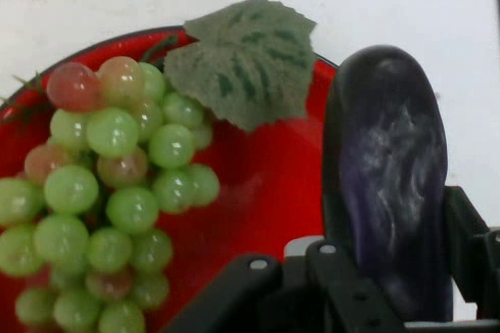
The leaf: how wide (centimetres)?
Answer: 6.9 centimeters
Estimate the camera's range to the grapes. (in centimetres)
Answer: 25.8 centimeters
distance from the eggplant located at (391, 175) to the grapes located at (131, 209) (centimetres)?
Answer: 12.1 centimeters
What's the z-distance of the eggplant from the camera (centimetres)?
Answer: 18.6 centimeters
